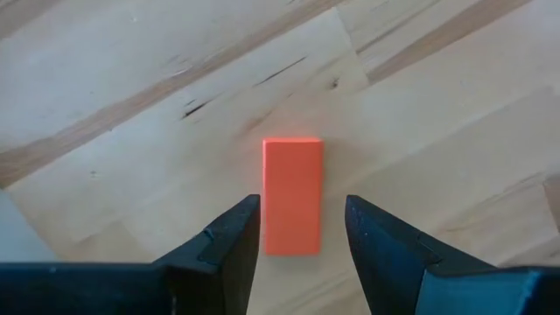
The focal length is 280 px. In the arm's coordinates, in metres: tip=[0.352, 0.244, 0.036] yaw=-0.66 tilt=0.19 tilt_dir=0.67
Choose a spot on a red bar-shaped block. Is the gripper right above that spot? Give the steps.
Red bar-shaped block: pixel (292, 154)
Spot straight below the gripper: (299, 188)
Gap right in the image ~ -0.003 m
Gap up in the image ~ 0.018 m
Image right, in the arm's axes = (cos(yaw), sin(yaw)) = (cos(-0.66), sin(-0.66)) = (0.790, -0.613)
Image up, in the arm's axes = (-sin(yaw), cos(yaw)) = (0.613, 0.790)
Move = gap right * image right + gap up * image up = -0.003 * (0.790, -0.613) + 0.018 * (0.613, 0.790) = (0.009, 0.016) m
Target = tip + move = (0.352, 0.244) + (0.009, 0.016) = (0.361, 0.260) m
Distance to move = sqrt(0.009**2 + 0.016**2) = 0.018 m
Lined up (within 0.02 m)? 0.018 < 0.02, so yes
